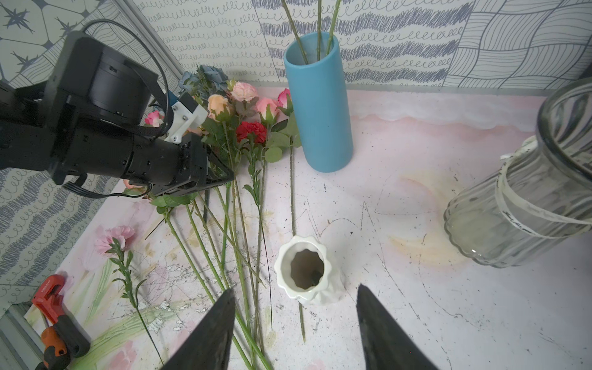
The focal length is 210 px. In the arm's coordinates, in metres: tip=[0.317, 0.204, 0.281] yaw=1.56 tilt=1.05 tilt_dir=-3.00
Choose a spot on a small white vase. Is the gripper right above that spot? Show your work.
Small white vase: at (315, 292)
Spot straight below the gripper: (337, 315)
Offset right in the image ~ -0.003 m
Offset up in the image ~ 0.011 m
Image right, in the arm's axes = (cos(yaw), sin(yaw)) = (cos(1.56), sin(1.56)) = (0.011, 1.000)
Image up, in the arm's axes = (-sin(yaw), cos(yaw)) = (-1.000, 0.011)
Move = offset right * image right + offset up * image up = -0.003 * (0.011, 1.000) + 0.011 * (-1.000, 0.011) = (-0.011, -0.003) m
Goal = tip + move = (0.317, 0.204) + (-0.011, -0.003) = (0.306, 0.201) m
Distance to move = sqrt((-0.011)**2 + (-0.003)**2) = 0.011 m
Lined up (within 0.02 m)? 0.011 < 0.02, so yes
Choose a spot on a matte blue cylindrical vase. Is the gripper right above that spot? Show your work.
Matte blue cylindrical vase: at (315, 80)
Spot straight below the gripper: (337, 315)
Offset right in the image ~ 0.013 m, ignoring height (the point only appears left of the landing spot because of the viewpoint)
Offset up in the image ~ 0.228 m
Image right, in the arm's axes = (cos(yaw), sin(yaw)) = (cos(1.56), sin(1.56)) = (0.011, 1.000)
Image up, in the arm's axes = (-sin(yaw), cos(yaw)) = (-1.000, 0.011)
Move = offset right * image right + offset up * image up = 0.013 * (0.011, 1.000) + 0.228 * (-1.000, 0.011) = (-0.228, 0.016) m
Goal = tip + move = (0.317, 0.204) + (-0.228, 0.016) = (0.089, 0.220) m
Distance to move = sqrt((-0.228)**2 + 0.016**2) = 0.229 m
Lined up (within 0.02 m)? 0.229 >= 0.02, so no
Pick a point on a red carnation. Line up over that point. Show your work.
Red carnation: at (247, 127)
Spot straight below the gripper: (337, 315)
Offset right in the image ~ -0.153 m
Offset up in the image ~ 0.324 m
Image right, in the arm's axes = (cos(yaw), sin(yaw)) = (cos(1.56), sin(1.56)) = (0.011, 1.000)
Image up, in the arm's axes = (-sin(yaw), cos(yaw)) = (-1.000, 0.011)
Move = offset right * image right + offset up * image up = -0.153 * (0.011, 1.000) + 0.324 * (-1.000, 0.011) = (-0.326, -0.149) m
Goal = tip + move = (0.317, 0.204) + (-0.326, -0.149) = (-0.009, 0.055) m
Distance to move = sqrt((-0.326)**2 + (-0.149)**2) = 0.358 m
Lined up to begin with (within 0.02 m)? 0.358 >= 0.02, so no
